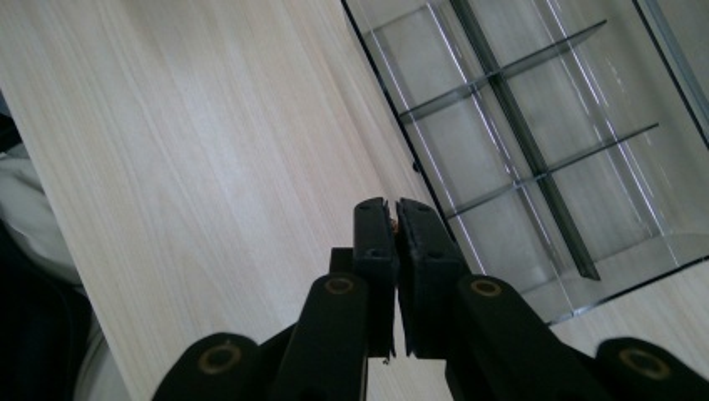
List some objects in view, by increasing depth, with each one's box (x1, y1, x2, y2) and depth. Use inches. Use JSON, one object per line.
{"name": "clear plastic divided tray", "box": [343, 0, 709, 321], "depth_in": 8.2}
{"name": "white cloth", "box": [0, 145, 130, 401], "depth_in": 12.1}

